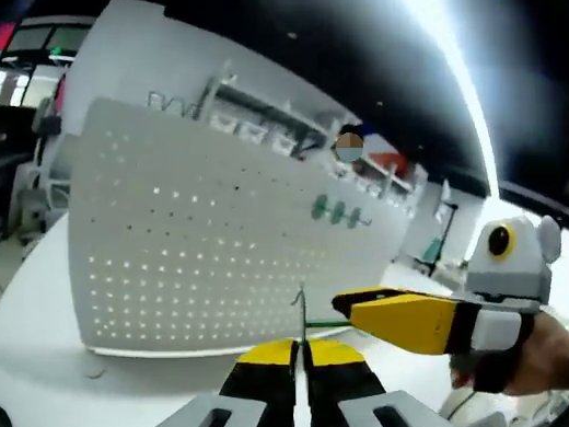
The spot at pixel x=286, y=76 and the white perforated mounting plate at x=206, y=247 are 3.20m apart.
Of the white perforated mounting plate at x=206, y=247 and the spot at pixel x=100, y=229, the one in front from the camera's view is the spot at pixel x=100, y=229.
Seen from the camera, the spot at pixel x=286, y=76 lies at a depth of 2.84m.
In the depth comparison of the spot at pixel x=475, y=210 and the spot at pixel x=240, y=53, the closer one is the spot at pixel x=240, y=53.
